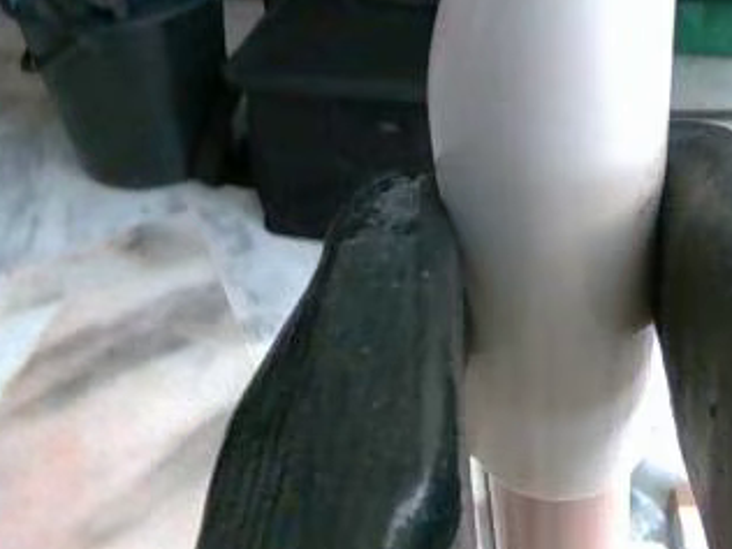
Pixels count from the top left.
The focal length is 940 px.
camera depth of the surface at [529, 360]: 9 centimetres
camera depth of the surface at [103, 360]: 107 centimetres
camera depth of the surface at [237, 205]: 125 centimetres
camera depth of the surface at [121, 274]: 116 centimetres
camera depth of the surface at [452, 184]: 8 centimetres
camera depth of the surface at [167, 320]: 110 centimetres
